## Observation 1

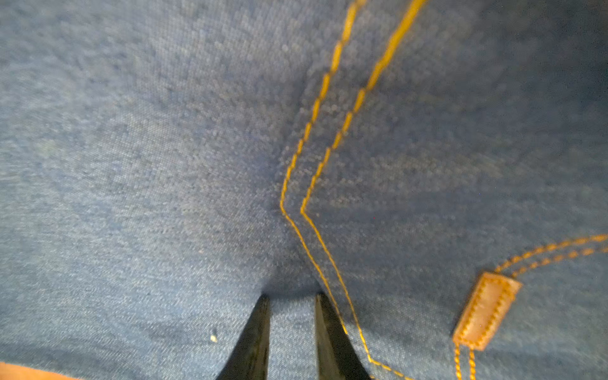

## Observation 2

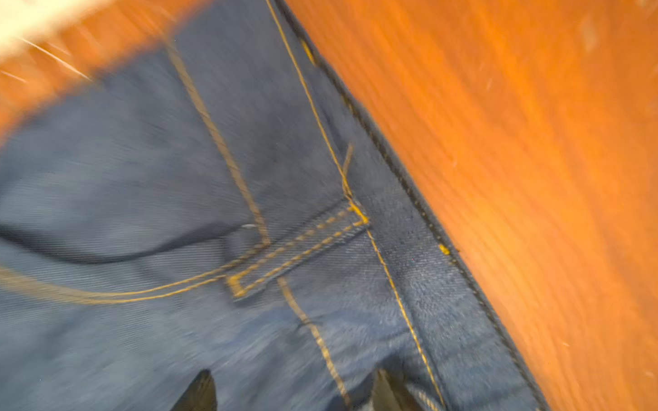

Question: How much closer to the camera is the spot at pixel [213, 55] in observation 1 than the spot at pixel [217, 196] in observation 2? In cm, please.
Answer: 6.9 cm.

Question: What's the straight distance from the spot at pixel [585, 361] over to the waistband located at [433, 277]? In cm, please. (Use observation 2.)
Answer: 7.8 cm.

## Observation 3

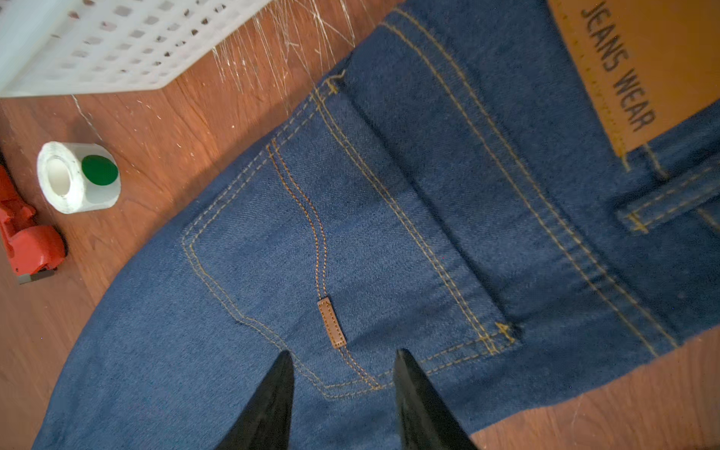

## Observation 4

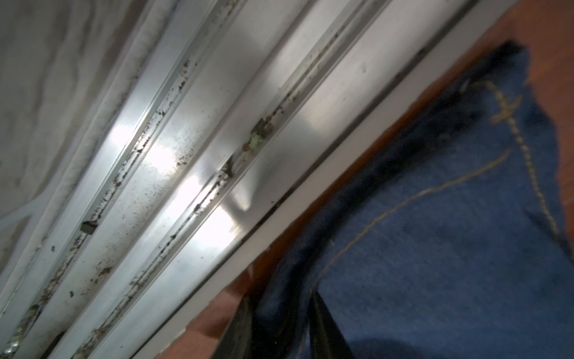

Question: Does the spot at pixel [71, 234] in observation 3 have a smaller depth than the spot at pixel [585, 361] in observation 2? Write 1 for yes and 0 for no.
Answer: 0

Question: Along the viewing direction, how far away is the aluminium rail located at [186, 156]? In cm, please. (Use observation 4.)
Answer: 9.1 cm.

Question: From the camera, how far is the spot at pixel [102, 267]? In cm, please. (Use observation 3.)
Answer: 23.9 cm.

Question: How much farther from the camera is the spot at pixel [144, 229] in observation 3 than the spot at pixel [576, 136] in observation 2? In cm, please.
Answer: 8.3 cm.

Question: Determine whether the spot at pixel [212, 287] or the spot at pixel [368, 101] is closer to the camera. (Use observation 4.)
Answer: The spot at pixel [368, 101].

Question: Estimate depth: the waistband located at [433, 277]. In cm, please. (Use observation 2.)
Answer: 13.5 cm.

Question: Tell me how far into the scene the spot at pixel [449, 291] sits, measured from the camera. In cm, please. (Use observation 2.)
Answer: 13.5 cm.

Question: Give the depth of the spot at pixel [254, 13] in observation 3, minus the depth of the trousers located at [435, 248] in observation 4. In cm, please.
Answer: 7.2 cm.

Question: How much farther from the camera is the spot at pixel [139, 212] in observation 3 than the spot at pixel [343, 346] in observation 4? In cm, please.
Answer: 15.0 cm.

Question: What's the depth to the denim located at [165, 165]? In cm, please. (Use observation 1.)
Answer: 7.6 cm.

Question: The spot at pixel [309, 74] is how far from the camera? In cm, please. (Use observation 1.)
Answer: 6.1 cm.

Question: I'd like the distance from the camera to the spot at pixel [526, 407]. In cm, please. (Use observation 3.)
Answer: 12.7 cm.

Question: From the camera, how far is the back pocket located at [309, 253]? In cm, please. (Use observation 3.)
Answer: 15.6 cm.

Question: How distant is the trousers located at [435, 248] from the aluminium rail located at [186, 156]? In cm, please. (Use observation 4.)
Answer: 11.1 cm.

